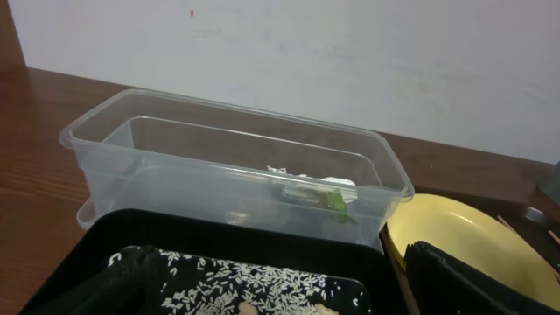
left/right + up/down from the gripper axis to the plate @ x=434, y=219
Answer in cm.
right by 20.7 centimetres and down by 17.1 centimetres
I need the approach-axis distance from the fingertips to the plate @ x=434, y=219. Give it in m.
0.238 metres
